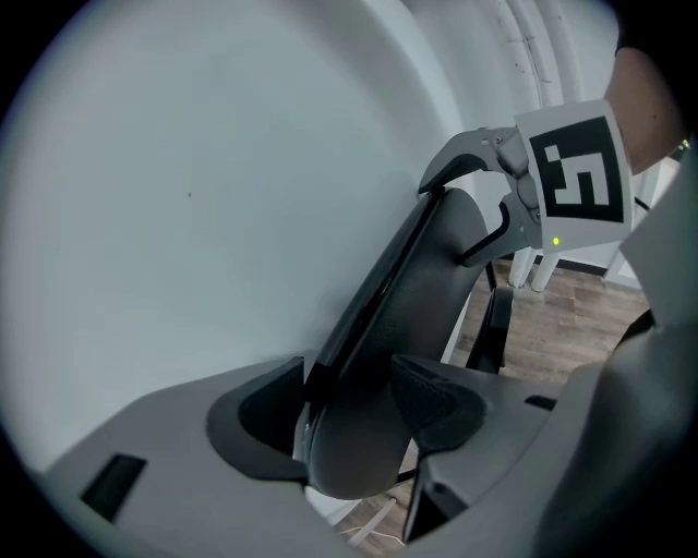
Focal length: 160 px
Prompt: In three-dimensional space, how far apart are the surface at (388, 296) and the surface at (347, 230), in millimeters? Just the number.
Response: 70

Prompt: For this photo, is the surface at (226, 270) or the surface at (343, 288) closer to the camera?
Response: surface at (226, 270)

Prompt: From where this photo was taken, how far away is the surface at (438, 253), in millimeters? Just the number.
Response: 135

